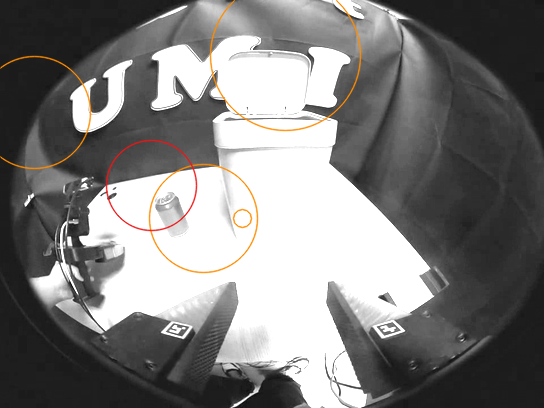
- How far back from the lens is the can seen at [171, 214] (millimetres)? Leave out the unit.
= 388
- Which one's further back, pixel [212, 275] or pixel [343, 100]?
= pixel [343, 100]
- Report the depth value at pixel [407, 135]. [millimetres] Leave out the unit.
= 552
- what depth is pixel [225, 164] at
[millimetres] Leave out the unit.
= 283
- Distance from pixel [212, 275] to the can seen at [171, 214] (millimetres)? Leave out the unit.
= 188
